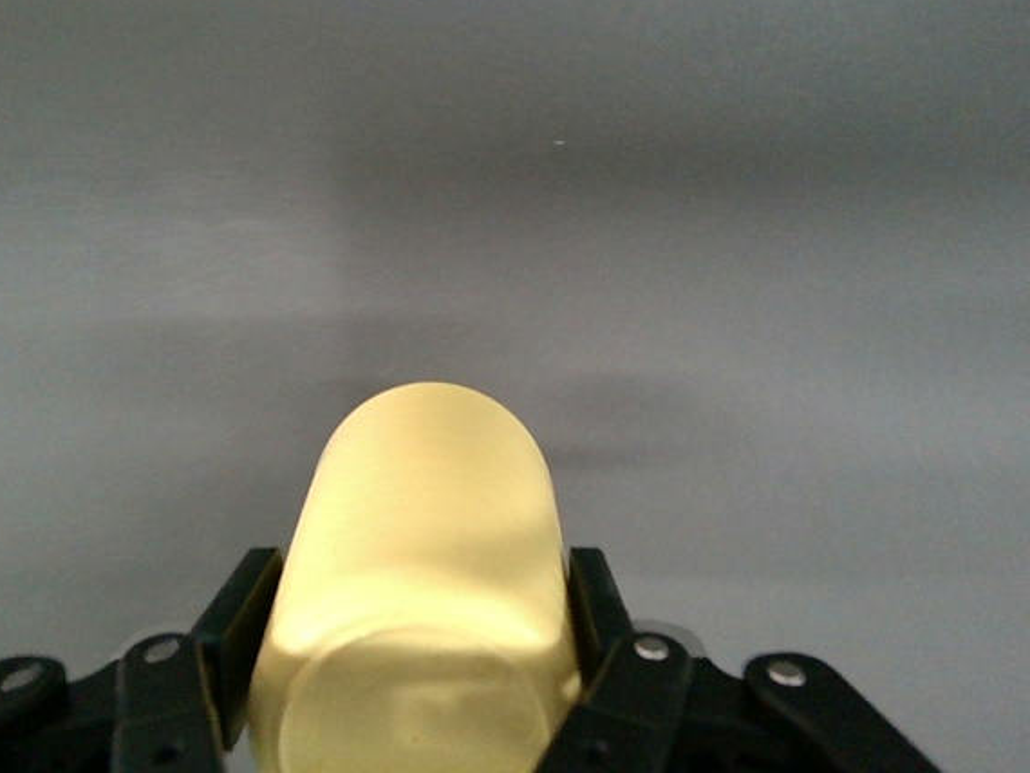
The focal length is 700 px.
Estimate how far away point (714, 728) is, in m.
0.10
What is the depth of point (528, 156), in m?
0.26
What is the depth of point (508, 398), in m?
0.27
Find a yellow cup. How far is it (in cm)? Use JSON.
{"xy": [418, 654], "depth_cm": 10.9}
